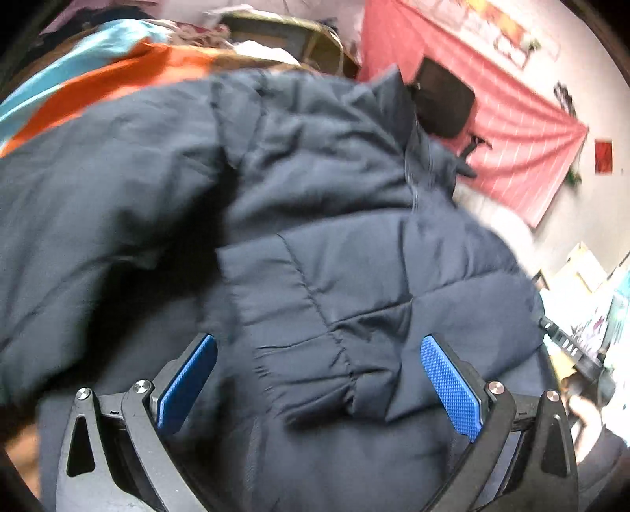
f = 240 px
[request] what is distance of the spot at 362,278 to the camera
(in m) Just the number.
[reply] 0.151
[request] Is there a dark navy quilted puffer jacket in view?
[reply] Yes
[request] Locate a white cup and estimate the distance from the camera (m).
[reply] No white cup in this image
